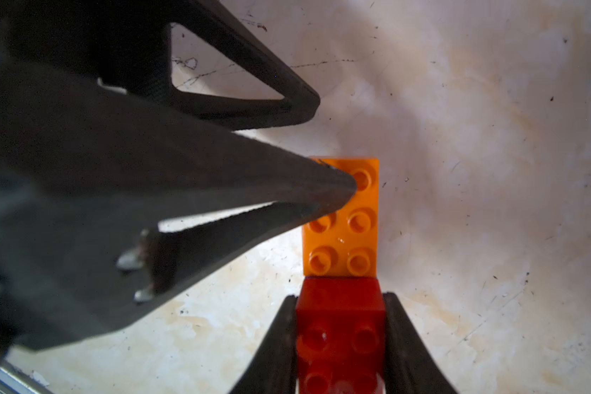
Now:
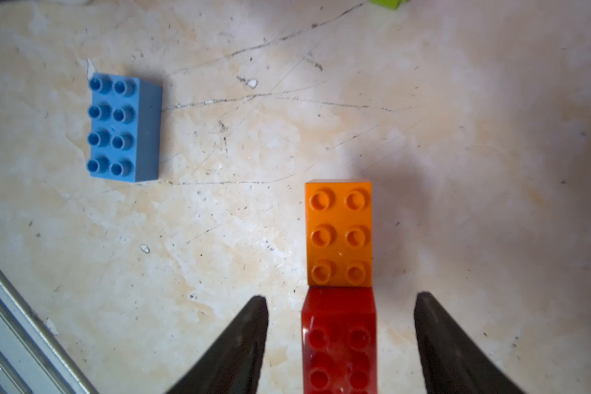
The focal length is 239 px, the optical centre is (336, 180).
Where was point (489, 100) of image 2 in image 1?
[459, 24]
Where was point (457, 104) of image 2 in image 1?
[424, 37]
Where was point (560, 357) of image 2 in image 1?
[573, 281]
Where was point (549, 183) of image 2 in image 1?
[536, 103]
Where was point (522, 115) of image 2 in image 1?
[498, 34]
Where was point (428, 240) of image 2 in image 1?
[419, 194]
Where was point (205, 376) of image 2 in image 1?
on the gripper
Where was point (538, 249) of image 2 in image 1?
[535, 177]
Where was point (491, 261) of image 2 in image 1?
[489, 201]
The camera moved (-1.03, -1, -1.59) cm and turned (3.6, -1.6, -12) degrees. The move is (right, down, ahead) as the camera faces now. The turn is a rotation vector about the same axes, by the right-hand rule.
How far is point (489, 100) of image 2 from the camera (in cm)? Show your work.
In image 1: (459, 24)
Lens distortion: small, but non-square pixels can throw off triangulation
Depth by eye ≈ 16.0 cm
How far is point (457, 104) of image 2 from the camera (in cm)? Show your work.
In image 1: (424, 37)
Lens distortion: small, but non-square pixels can throw off triangulation
Depth by eye ≈ 16.2 cm
